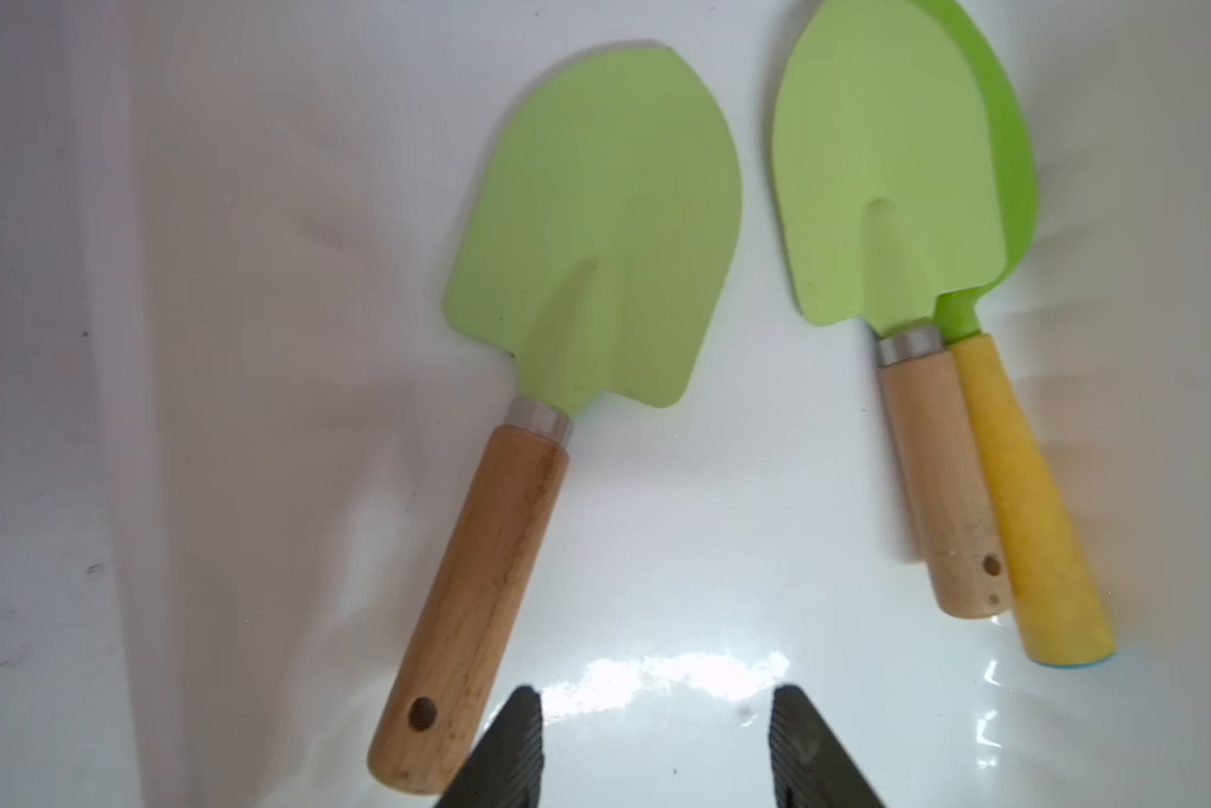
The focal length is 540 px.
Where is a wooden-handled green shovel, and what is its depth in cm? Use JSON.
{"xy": [891, 188], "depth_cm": 17.6}
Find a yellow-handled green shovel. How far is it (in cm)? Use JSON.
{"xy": [1044, 525], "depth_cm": 16.8}
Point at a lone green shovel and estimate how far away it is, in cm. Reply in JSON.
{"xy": [539, 419], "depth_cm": 14.4}
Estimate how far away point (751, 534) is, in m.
0.177
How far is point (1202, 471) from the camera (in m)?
0.151
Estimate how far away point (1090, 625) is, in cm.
16.3
